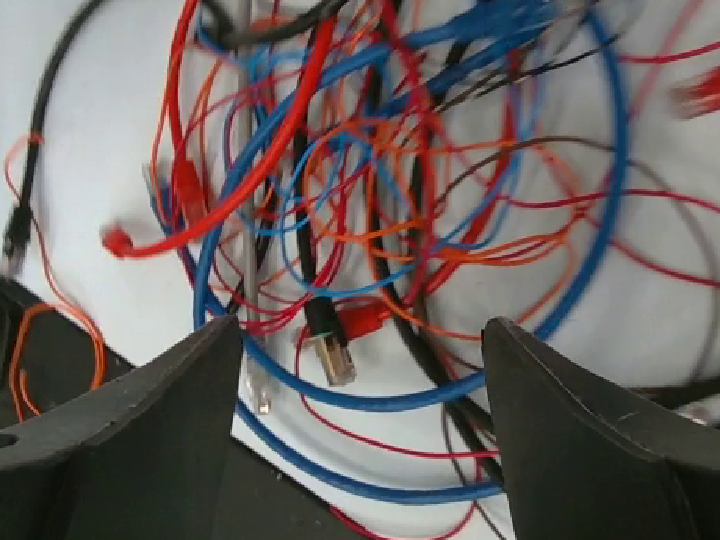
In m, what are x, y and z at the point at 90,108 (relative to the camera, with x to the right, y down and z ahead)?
(-0.154, -0.092, 0.348)

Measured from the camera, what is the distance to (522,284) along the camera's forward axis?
0.790 feet

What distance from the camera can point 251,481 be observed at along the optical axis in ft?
1.048

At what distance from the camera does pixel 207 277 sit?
286mm

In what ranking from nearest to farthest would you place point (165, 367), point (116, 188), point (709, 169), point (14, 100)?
point (165, 367), point (709, 169), point (116, 188), point (14, 100)

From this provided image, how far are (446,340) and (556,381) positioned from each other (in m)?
0.159

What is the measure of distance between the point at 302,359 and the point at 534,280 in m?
0.116

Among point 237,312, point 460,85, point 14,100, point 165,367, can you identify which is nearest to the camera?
point 165,367

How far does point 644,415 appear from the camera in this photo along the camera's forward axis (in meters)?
0.085

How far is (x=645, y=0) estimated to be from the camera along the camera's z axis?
0.682 ft

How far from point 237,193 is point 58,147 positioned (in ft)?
0.599

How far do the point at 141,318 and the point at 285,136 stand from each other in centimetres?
16.7

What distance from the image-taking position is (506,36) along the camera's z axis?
0.721 ft

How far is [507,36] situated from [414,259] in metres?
0.092

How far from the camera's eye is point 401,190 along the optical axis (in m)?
0.254

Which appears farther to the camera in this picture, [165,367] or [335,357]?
[335,357]

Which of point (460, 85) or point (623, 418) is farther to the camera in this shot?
point (460, 85)

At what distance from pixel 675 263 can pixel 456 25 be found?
0.372 feet

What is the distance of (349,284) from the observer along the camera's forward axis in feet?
0.893

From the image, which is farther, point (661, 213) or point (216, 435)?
point (661, 213)

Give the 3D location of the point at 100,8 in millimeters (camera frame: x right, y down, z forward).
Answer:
(-143, -144, 334)

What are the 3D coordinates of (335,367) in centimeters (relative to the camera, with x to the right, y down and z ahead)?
(-1.0, 4.1, 25.8)

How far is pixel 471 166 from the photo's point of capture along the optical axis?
0.243 metres
